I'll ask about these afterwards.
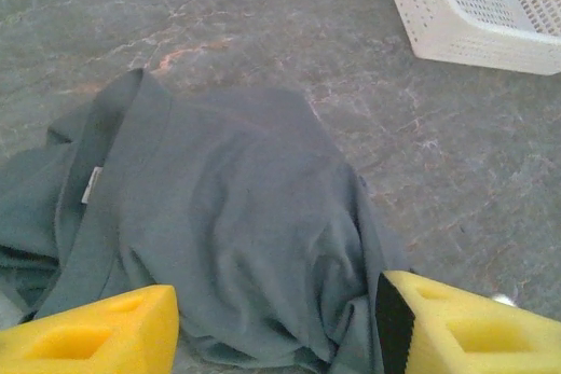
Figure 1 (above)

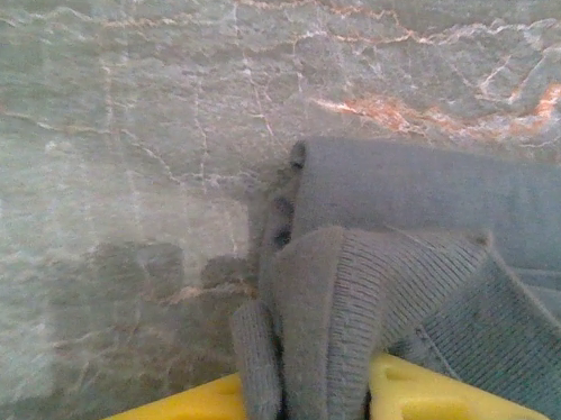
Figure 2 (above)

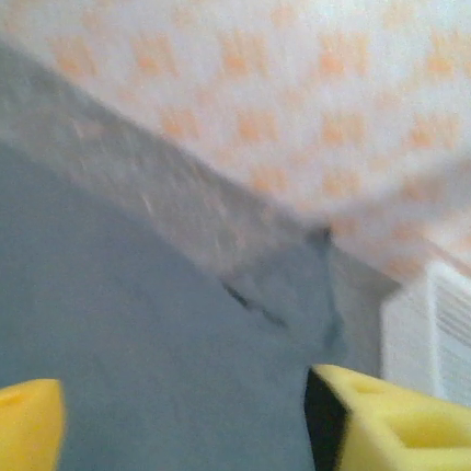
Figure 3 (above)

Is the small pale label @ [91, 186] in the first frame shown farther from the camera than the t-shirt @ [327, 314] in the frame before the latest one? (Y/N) Y
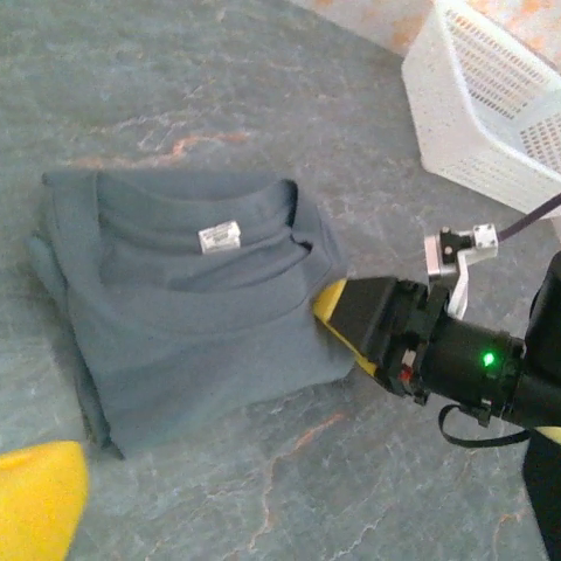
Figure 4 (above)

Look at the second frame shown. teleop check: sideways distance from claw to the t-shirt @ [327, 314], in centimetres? right: 0.2
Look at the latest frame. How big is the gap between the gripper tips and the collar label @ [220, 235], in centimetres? 23.9
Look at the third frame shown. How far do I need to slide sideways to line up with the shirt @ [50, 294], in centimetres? left: 12.2
